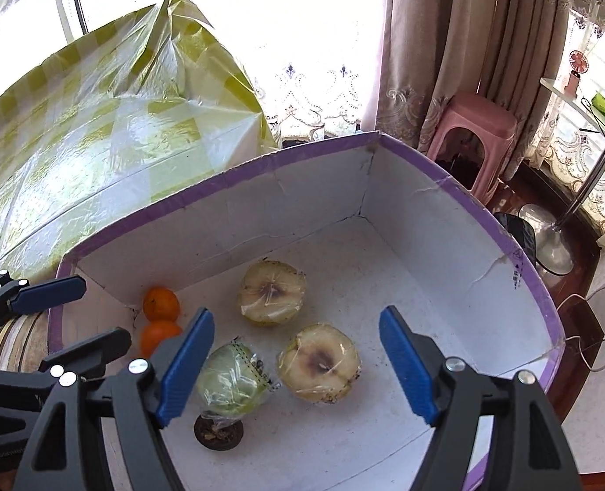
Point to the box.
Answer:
(531,270)

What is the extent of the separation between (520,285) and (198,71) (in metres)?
0.371

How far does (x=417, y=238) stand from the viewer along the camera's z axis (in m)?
0.244

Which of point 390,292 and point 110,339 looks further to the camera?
point 390,292

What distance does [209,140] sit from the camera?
0.740ft

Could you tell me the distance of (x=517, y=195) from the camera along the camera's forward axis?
1.201 m

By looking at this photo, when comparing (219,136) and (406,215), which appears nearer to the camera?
(219,136)

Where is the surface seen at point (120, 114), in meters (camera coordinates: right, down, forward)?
(-0.266, -0.192, 0.296)

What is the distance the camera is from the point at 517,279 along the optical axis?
15.3 centimetres

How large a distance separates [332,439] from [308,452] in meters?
0.023

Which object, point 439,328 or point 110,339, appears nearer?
point 110,339

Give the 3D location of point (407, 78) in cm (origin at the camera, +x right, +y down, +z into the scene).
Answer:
(37.0, -58.2, 76.0)

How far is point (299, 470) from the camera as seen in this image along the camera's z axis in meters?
0.165

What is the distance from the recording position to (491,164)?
0.784 metres

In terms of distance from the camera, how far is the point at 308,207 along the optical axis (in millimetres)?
263

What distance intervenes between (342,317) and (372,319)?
0.093 feet

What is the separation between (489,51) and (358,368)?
4.596 ft

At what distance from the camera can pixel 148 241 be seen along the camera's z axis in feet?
0.635
